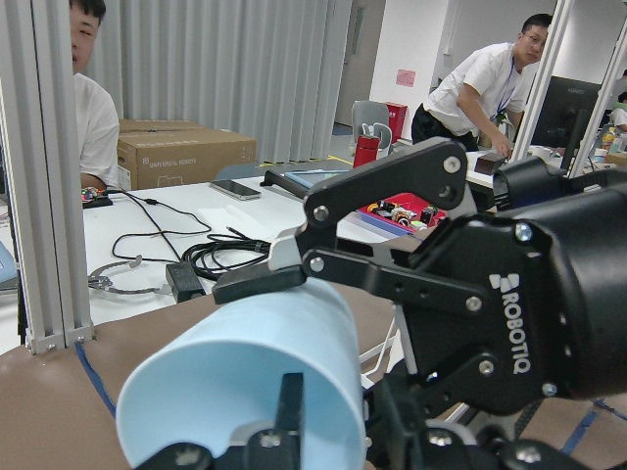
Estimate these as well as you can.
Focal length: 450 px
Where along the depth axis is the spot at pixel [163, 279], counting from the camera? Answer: 0.860 m.
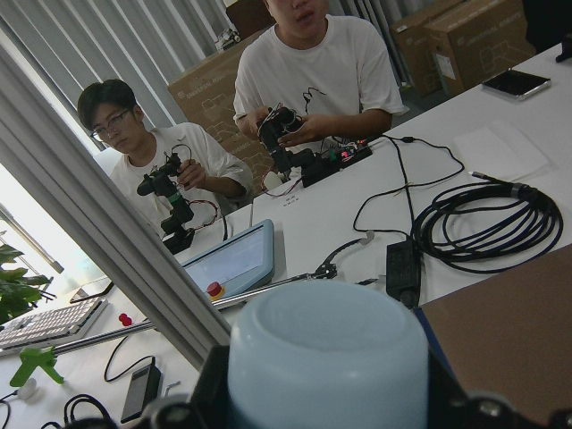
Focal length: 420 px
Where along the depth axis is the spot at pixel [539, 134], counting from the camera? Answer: 0.791 m.
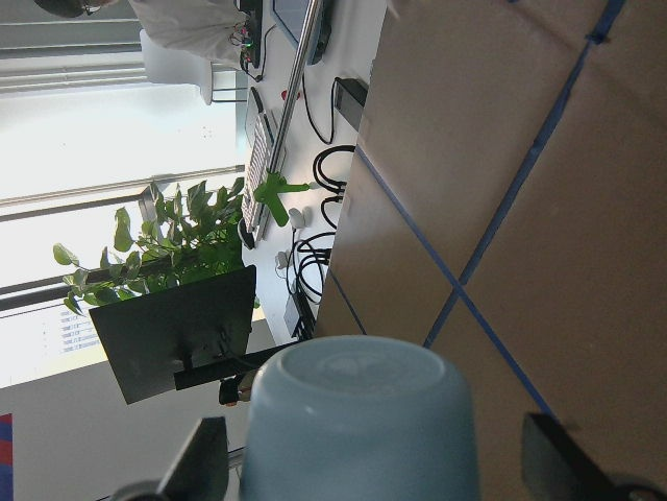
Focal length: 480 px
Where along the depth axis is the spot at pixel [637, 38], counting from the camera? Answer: 0.279 m.
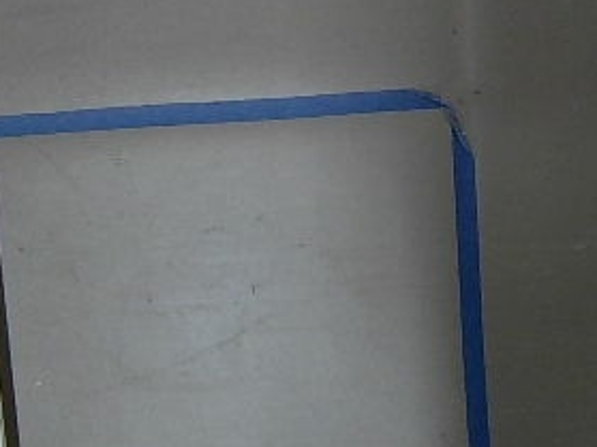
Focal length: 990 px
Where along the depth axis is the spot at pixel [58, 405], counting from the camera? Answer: 0.496 m.
